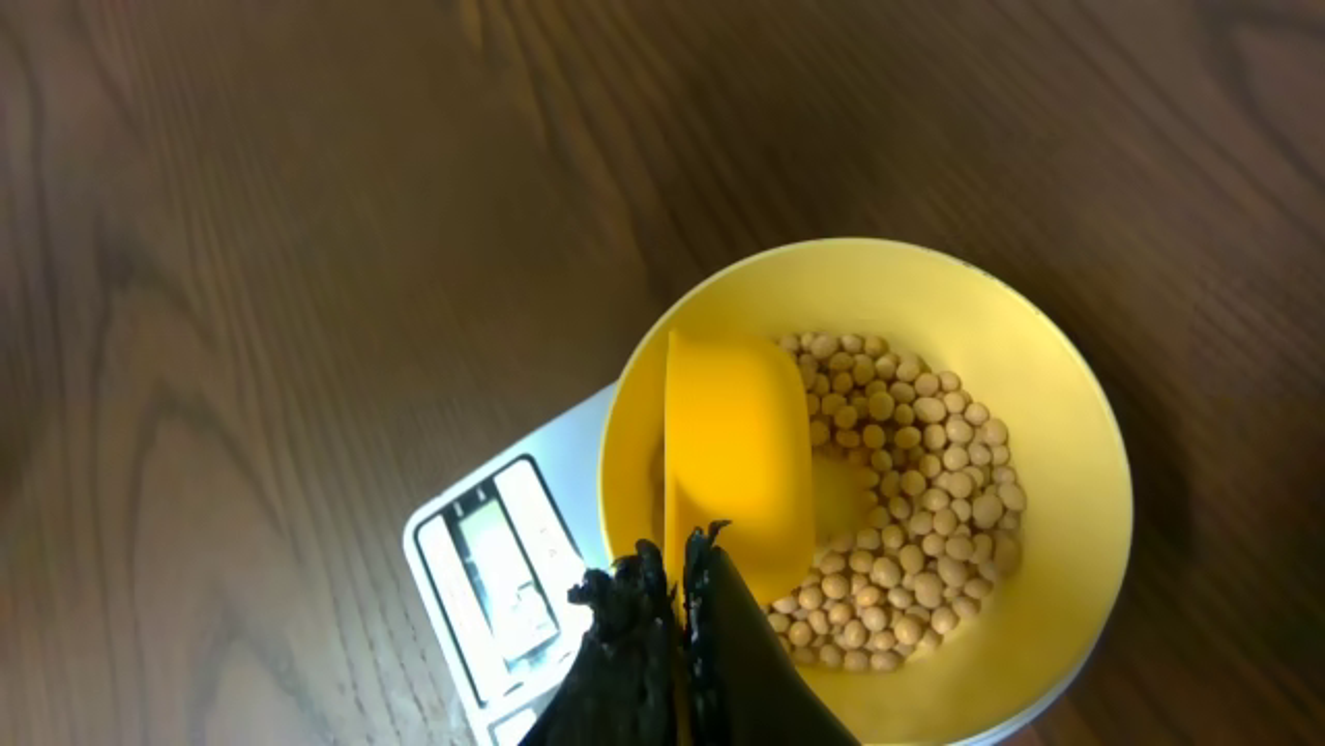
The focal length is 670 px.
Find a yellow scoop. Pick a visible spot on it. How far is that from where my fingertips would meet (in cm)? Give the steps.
Where the fingertips would meet: pixel (654, 616), depth: about 9.5 cm
Yellow scoop: pixel (738, 417), depth: about 13.3 cm
Ahead = object depth - fingertip depth = 13.3 - 9.5 = 3.8 cm
Right of the fingertips: about 1.6 cm
Down from the fingertips: about -2.5 cm
Total distance = sqrt(ahead^2 + right^2 + down^2) = sqrt(3.8^2 + 1.6^2 + (-2.5)^2) = 4.8 cm
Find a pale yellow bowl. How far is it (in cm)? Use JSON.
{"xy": [885, 289], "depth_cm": 18.1}
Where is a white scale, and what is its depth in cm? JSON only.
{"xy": [504, 537], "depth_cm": 23.5}
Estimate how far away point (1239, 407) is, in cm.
21.8
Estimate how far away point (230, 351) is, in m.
0.310
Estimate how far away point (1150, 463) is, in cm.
21.8
